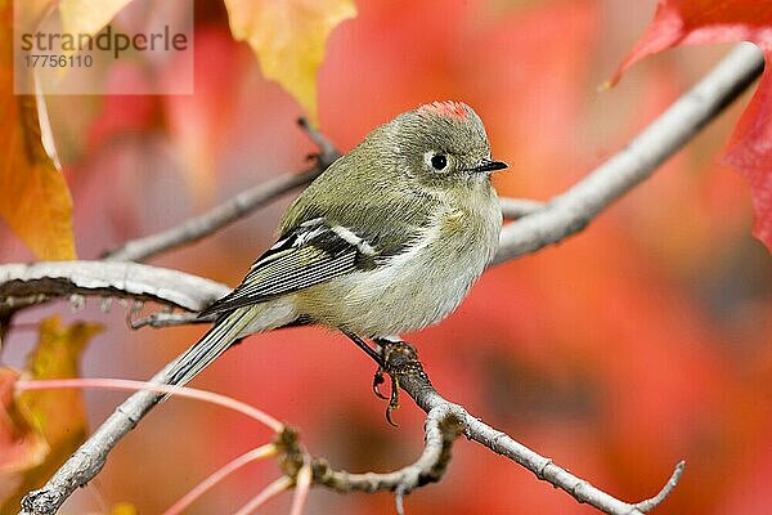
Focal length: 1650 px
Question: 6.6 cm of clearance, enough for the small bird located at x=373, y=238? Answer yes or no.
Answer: yes

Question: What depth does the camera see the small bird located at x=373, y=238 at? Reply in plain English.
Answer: From where the picture was taken, the small bird located at x=373, y=238 is about 37.5 cm away.

